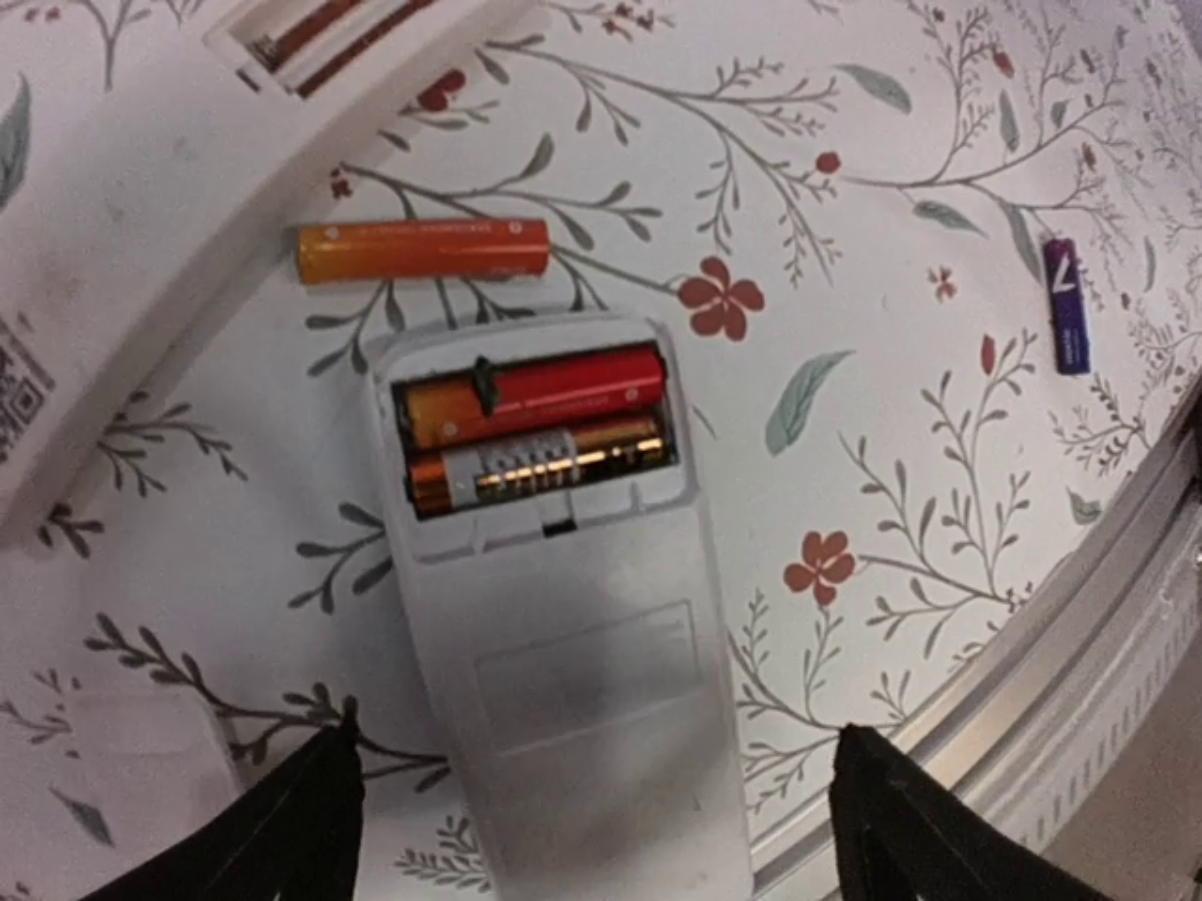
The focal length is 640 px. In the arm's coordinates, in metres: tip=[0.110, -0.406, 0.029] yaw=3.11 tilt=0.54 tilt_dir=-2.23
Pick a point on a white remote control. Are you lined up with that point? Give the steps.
White remote control: pixel (564, 678)
Going straight down, the gripper lands at: (582, 744)
Offset right in the image ~ -0.003 m
Offset up in the image ~ 0.013 m
Image right, in the arm's axes = (cos(yaw), sin(yaw)) = (cos(3.11), sin(3.11)) = (-1.000, 0.032)
Image up, in the arm's axes = (-sin(yaw), cos(yaw)) = (-0.032, -1.000)
Move = offset right * image right + offset up * image up = -0.003 * (-1.000, 0.032) + 0.013 * (-0.032, -1.000) = (0.003, -0.013) m
New position = tip + move = (0.110, -0.406) + (0.003, -0.013) = (0.113, -0.419) m
Distance to move = sqrt(0.003**2 + (-0.013)**2) = 0.013 m
Lined up (within 0.02 m)? 0.013 < 0.02, so yes
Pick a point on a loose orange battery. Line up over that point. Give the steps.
Loose orange battery: pixel (423, 246)
Going straight down, the gripper lands at: (582, 744)
Offset right in the image ~ -0.025 m
Offset up in the image ~ 0.084 m
Image right, in the arm's axes = (cos(yaw), sin(yaw)) = (cos(3.11), sin(3.11)) = (-1.000, 0.032)
Image up, in the arm's axes = (-sin(yaw), cos(yaw)) = (-0.032, -1.000)
Move = offset right * image right + offset up * image up = -0.025 * (-1.000, 0.032) + 0.084 * (-0.032, -1.000) = (0.022, -0.085) m
New position = tip + move = (0.110, -0.406) + (0.022, -0.085) = (0.132, -0.491) m
Distance to move = sqrt(0.022**2 + (-0.085)**2) = 0.088 m
Lined up to begin with (within 0.02 m)? 0.088 >= 0.02, so no
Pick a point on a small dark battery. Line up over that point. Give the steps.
Small dark battery: pixel (1065, 301)
Going straight down, the gripper lands at: (582, 744)
Offset right in the image ~ 0.159 m
Offset up in the image ~ 0.094 m
Image right, in the arm's axes = (cos(yaw), sin(yaw)) = (cos(3.11), sin(3.11)) = (-1.000, 0.032)
Image up, in the arm's axes = (-sin(yaw), cos(yaw)) = (-0.032, -1.000)
Move = offset right * image right + offset up * image up = 0.159 * (-1.000, 0.032) + 0.094 * (-0.032, -1.000) = (-0.162, -0.089) m
New position = tip + move = (0.110, -0.406) + (-0.162, -0.089) = (-0.052, -0.495) m
Distance to move = sqrt((-0.162)**2 + (-0.089)**2) = 0.185 m
Lined up to begin with (within 0.02 m)? 0.185 >= 0.02, so no
